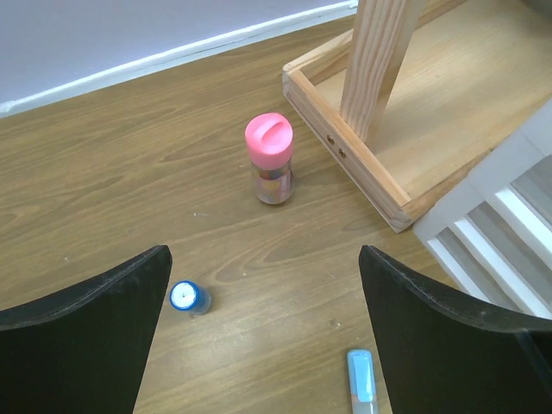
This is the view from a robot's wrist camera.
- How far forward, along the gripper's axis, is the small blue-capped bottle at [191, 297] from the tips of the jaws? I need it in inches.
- 2.2 in
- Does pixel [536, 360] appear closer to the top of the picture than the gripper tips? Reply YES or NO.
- NO
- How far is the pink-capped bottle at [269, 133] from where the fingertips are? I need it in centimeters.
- 16.4 cm
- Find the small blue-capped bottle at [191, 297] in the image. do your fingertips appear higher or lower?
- Higher
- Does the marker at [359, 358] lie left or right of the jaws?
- Right
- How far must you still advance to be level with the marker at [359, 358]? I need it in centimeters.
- 1.8 cm
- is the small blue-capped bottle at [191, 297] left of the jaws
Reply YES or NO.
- YES
